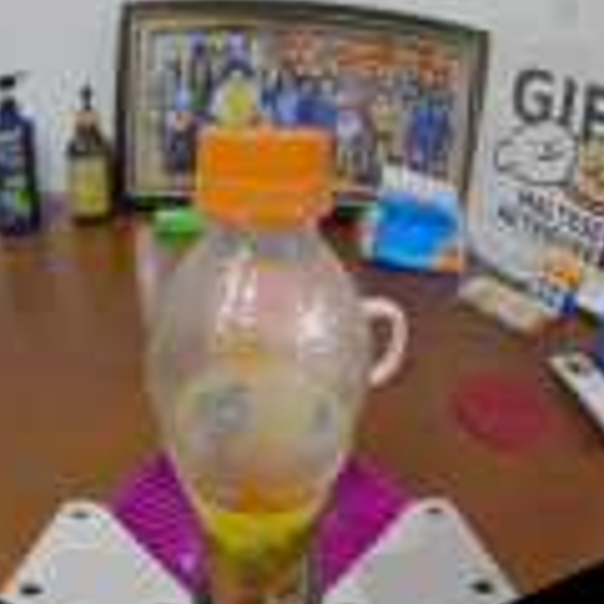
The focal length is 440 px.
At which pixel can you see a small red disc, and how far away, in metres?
(505,415), 0.333 metres

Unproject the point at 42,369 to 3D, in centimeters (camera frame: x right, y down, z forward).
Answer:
(-21.9, 6.2, 32.6)

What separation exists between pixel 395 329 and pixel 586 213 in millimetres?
358

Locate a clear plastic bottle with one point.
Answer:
(254, 374)

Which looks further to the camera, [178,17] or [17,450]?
[178,17]

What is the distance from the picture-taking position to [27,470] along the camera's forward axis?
236mm

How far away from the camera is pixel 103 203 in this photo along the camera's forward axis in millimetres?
609

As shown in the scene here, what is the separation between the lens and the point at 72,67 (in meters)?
0.634

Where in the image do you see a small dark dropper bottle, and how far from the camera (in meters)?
(88, 158), 0.565 meters

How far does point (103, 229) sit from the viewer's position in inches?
23.79

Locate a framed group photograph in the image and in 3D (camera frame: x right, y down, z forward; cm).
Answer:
(299, 103), at (0.1, -31.0, 64.1)

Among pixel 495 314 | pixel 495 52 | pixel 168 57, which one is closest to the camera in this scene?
pixel 495 314

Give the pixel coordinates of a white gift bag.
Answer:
(586, 153)

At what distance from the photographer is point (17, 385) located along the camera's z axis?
0.994 feet

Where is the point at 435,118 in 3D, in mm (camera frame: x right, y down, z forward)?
(229, -300, 665)

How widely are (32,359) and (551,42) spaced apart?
69.7 cm

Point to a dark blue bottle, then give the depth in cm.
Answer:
(12, 163), 50.6 cm

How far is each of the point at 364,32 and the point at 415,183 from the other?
0.291 m

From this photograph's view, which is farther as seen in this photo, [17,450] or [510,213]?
[510,213]

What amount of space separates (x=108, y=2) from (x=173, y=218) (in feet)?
1.425

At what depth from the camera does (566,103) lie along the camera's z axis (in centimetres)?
44.6

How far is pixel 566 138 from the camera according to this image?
464mm

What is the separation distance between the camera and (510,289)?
1.632ft
